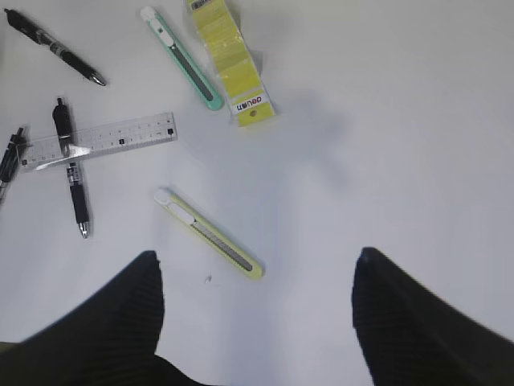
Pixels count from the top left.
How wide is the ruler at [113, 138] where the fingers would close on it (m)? ~0.029 metres.
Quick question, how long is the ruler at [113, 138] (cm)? ~16.6 centimetres.
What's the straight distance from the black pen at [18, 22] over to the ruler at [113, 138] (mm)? ~168 millimetres.
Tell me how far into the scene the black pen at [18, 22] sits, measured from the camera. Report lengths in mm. ~422 millimetres.
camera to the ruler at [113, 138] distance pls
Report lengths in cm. ~40.1 centimetres.
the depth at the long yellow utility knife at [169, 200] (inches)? ~15.0 inches.
